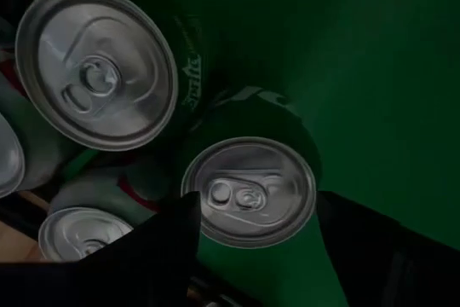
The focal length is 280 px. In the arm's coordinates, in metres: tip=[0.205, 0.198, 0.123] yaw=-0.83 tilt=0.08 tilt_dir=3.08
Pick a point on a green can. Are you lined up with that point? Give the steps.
Green can: at (249, 163)
Spot straight below the gripper: (256, 200)
Error right in the picture ≈ -0.004 m
Error up in the picture ≈ 0.016 m
Picture right, in the arm's axes = (cos(yaw), sin(yaw)) = (cos(-0.83), sin(-0.83)) = (0.675, -0.738)
Picture up, in the arm's axes = (-sin(yaw), cos(yaw)) = (0.738, 0.675)
Move = error right · picture right + error up · picture up = -0.004 · (0.675, -0.738) + 0.016 · (0.738, 0.675) = (0.009, 0.014) m
New position = tip + move = (0.205, 0.198) + (0.009, 0.014) = (0.214, 0.212) m
Distance to move = √(0.009² + 0.014²) = 0.017 m
Lined up (within 0.02 m)? 0.017 < 0.02, so yes
